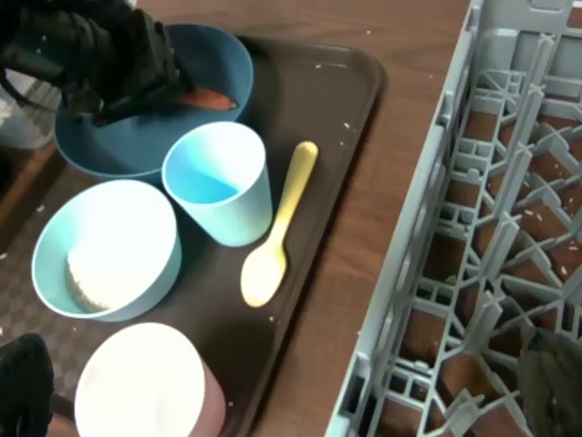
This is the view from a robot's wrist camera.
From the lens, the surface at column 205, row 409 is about 0.281 metres away.
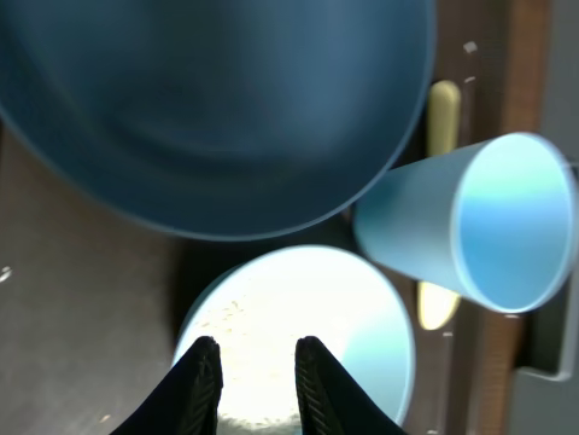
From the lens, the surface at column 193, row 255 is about 0.199 metres away.
